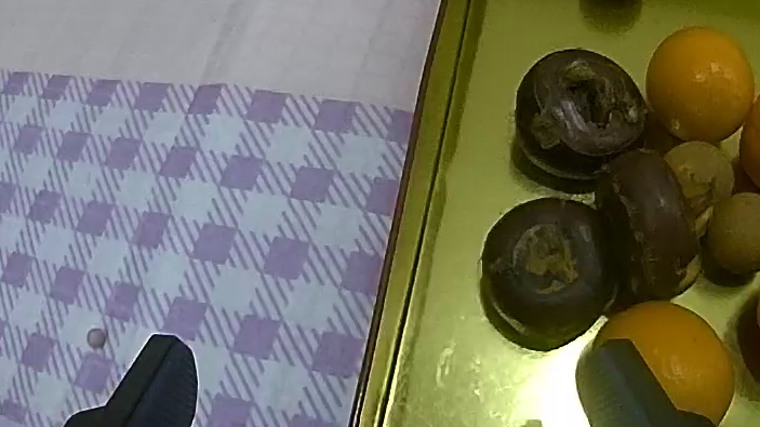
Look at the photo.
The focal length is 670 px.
Is the width of the dark round fruit near (544,255) under 5 cm?
a. Yes
b. No
a

To place the dark round fruit near (544,255) at the horizontal centre of the image, should we move it left or right?
a. left
b. right
a

